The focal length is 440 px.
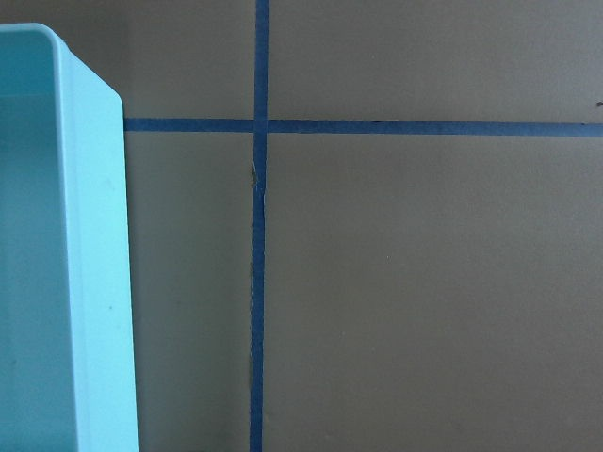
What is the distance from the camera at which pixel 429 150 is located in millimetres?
336

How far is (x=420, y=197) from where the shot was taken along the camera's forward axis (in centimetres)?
33.8

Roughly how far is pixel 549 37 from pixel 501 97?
0.192ft

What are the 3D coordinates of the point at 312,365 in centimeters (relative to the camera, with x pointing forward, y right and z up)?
(34.4, 0.8, -11.2)

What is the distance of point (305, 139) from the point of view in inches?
13.27

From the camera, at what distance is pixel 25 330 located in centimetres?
34.2

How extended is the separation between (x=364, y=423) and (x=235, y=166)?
8.94 inches

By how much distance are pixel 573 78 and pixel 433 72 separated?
10.7cm

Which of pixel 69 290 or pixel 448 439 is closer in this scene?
pixel 69 290

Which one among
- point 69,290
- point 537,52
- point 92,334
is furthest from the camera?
point 537,52

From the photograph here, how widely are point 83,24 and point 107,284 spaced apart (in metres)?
0.203

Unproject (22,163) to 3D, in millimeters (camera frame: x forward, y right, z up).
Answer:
(336, -217, 47)

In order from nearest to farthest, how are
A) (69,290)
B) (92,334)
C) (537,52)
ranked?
(69,290)
(92,334)
(537,52)

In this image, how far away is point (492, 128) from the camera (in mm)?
335

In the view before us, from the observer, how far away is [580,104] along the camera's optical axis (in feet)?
1.095

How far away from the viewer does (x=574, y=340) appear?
34.1 cm

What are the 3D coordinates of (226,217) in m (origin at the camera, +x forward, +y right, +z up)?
(0.340, -0.059, 0.006)

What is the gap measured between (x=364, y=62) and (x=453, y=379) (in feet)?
0.842

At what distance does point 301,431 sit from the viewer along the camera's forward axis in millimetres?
346

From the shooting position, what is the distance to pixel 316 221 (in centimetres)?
34.0

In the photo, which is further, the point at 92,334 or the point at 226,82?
the point at 226,82

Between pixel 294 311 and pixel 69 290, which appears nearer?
pixel 69 290

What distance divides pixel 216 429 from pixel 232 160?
8.43 inches
